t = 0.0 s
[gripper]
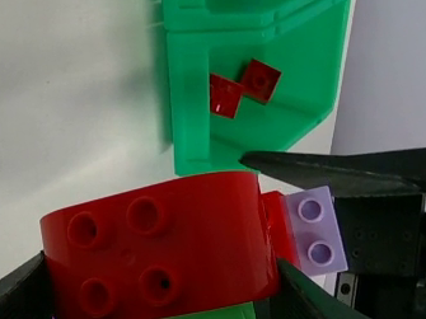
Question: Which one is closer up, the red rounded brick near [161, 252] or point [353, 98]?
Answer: The red rounded brick near [161, 252].

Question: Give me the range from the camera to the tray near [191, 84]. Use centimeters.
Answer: 37.0 centimeters.

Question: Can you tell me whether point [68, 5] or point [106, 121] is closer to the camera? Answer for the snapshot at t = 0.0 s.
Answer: Point [68, 5].

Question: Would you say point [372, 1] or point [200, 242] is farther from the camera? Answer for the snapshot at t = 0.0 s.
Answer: Point [372, 1].

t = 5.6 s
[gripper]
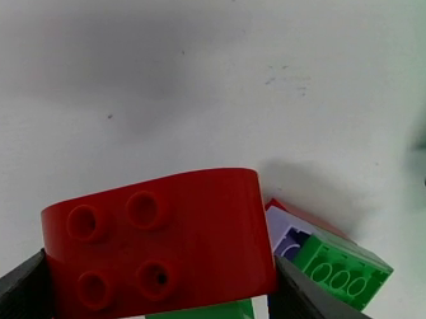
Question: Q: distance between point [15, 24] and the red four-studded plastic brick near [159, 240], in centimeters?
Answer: 12.3 centimeters.

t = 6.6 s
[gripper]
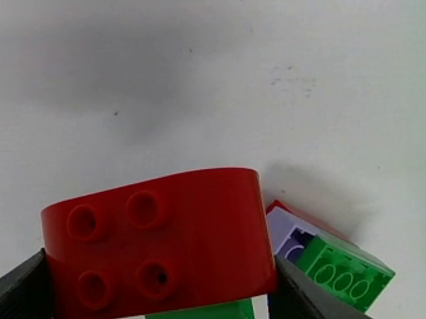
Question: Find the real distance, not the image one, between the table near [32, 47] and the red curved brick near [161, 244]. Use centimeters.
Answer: 12.0 centimeters.

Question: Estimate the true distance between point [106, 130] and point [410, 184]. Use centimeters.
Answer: 20.9 centimeters.

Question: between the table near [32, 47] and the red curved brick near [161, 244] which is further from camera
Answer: The table.

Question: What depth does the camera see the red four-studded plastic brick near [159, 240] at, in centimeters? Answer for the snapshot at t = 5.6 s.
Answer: 11.5 centimeters.

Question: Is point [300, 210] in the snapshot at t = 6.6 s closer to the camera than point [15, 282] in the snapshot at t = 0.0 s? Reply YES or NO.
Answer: NO.

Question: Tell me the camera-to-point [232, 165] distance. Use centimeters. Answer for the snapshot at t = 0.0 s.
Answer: 40.8 centimeters.

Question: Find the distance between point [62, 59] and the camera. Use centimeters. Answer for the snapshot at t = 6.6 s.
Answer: 20.5 centimeters.

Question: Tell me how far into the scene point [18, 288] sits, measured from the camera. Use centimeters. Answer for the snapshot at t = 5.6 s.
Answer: 10.9 centimeters.

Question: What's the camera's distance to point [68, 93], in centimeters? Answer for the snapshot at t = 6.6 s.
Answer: 21.1 centimeters.

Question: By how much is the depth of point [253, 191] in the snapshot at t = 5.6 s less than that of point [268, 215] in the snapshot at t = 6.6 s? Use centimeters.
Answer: 13.2 centimeters.

